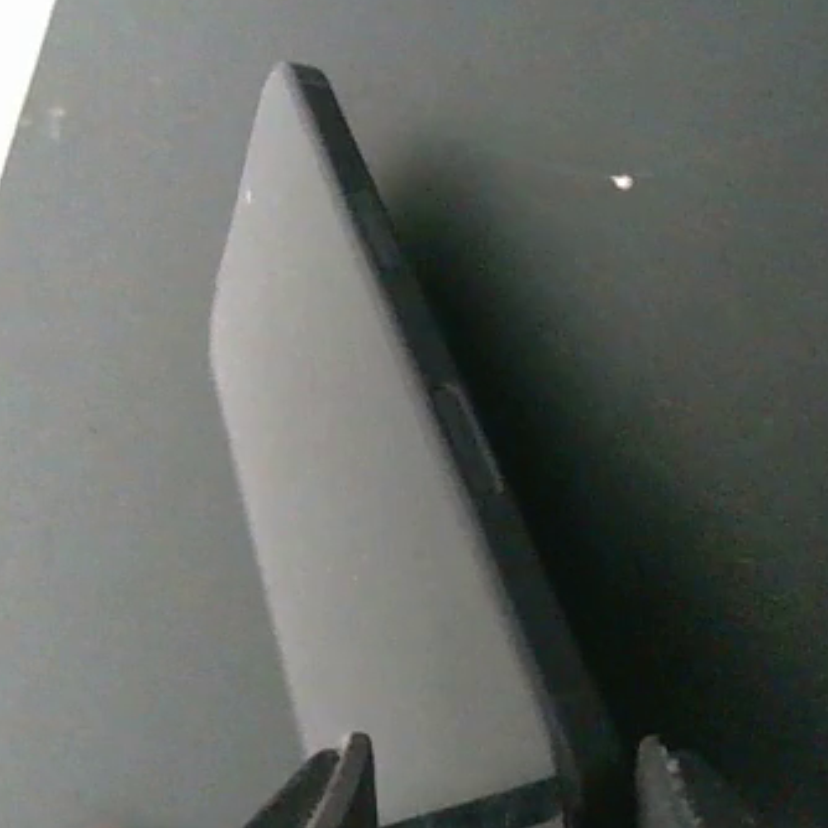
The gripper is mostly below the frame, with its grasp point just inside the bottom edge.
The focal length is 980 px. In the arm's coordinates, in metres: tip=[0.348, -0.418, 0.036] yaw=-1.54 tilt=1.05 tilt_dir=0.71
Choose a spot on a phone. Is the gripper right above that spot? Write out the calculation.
Phone: pixel (415, 616)
Going straight down, the gripper lands at: (532, 798)
Error right in the image ≈ -0.024 m
Error up in the image ≈ 0.021 m
Image right, in the arm's axes = (cos(yaw), sin(yaw)) = (cos(-1.54), sin(-1.54)) = (0.031, -1.000)
Image up, in the arm's axes = (-sin(yaw), cos(yaw)) = (1.000, 0.031)
Move = error right × image right + error up × image up = -0.024 × (0.031, -1.000) + 0.021 × (1.000, 0.031) = (0.020, 0.025) m
Goal = tip + move = (0.348, -0.418) + (0.020, 0.025) = (0.368, -0.393) m
Length of the move = √(0.020² + 0.025²) = 0.032 m
Lined up (within 0.02 m)? 0.032 ≥ 0.02, so no
